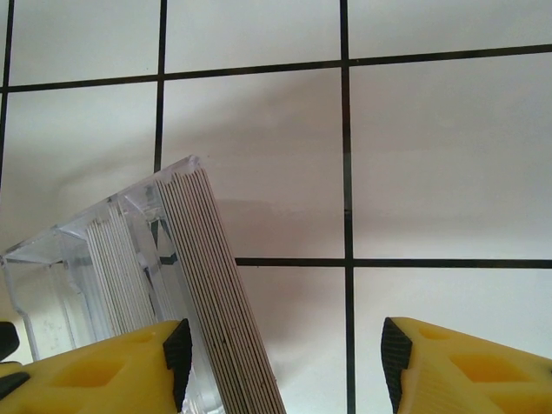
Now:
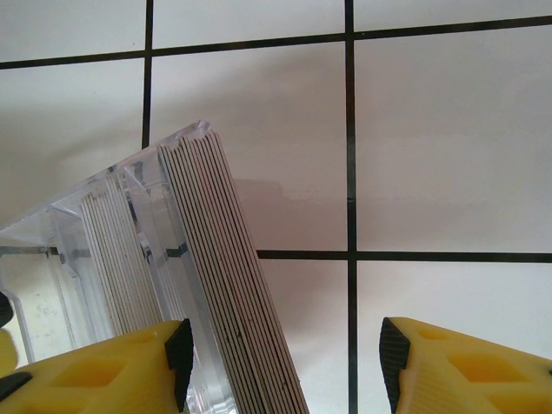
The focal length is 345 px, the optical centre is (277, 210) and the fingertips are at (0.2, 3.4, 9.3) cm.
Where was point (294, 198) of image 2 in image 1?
[294, 210]
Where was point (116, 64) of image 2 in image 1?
[129, 88]
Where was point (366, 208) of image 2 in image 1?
[361, 218]
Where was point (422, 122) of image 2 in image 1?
[413, 138]
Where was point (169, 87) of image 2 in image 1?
[179, 111]
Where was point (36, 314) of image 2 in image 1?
[43, 329]
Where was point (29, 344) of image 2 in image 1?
[36, 356]
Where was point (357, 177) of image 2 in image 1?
[353, 190]
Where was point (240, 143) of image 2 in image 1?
[243, 161]
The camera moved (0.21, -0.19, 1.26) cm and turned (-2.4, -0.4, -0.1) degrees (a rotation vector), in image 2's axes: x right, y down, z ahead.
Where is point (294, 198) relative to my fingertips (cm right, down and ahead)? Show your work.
Same point in image 1: (294, 210)
Lens distortion: small
Corrected for the turn = (294, 210) rotated by (2.4, 0.4, 0.1) degrees = (296, 196)
Disparity in x = 296 - 294 = 2 px, too small to triangulate
Depth by eye ≈ 15.7 cm
Right of the camera = (x - centre x) · depth / focal length = (294 - 277) · 15.7 / 345 = 0.8 cm
Down from the camera = (y - centre y) · depth / focal length = (198 - 210) · 15.7 / 345 = -0.5 cm
Offset = (right, down, depth) - fingertips = (0.8, -0.5, 15.7) - (0.2, 3.4, 9.3) = (0.6, -3.9, 6.4) cm
Between the fingers? no
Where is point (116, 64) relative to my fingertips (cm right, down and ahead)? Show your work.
Same point in image 1: (129, 88)
Lens distortion: small
Corrected for the turn = (129, 88) rotated by (2.4, 0.4, 0.1) degrees = (130, 72)
Disparity in x = 130 - 116 = 14 px
Pixels from centre = 130 - 277 = -147 px
Depth = (focal length · move right - pixels from centre · move ahead) / disparity = (345 · 0.21 - (-147) · 1.26) / 14 = (72.45 - (-185.22)) / 14 = 257.67 / 14 = 18.4 cm
Right of the camera ≈ -8.7 cm
Down from the camera ≈ -7.9 cm
Offset = (right, down, depth) - fingertips = (-8.7, -7.9, 18.4) - (0.2, 3.4, 9.3) = (-8.9, -11.3, 9.1) cm
Between the fingers? no
